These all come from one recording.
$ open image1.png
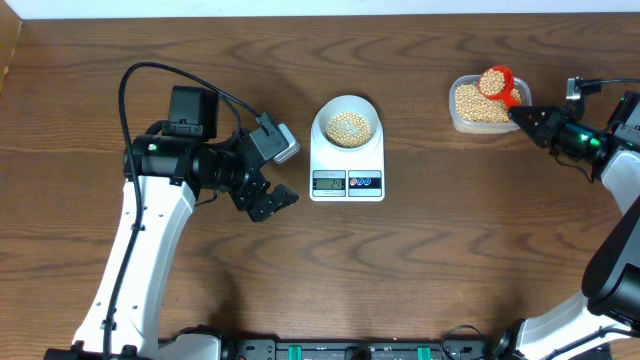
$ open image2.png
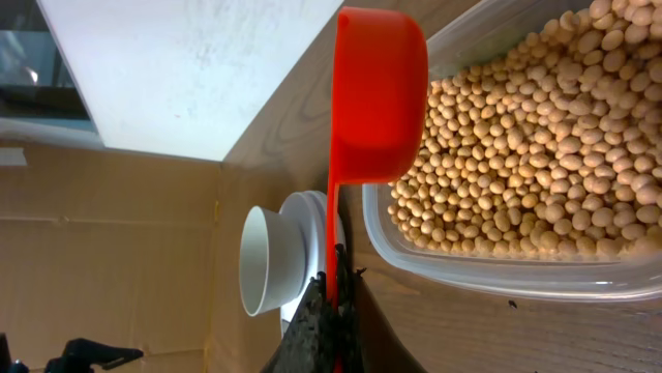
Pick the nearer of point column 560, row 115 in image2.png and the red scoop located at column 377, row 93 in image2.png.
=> red scoop located at column 377, row 93 in image2.png
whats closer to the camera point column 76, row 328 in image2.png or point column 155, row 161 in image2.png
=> point column 76, row 328 in image2.png
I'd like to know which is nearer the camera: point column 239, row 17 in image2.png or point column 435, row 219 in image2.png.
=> point column 435, row 219 in image2.png
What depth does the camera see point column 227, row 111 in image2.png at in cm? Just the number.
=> 75.4
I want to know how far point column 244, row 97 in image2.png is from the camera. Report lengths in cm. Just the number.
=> 68.5
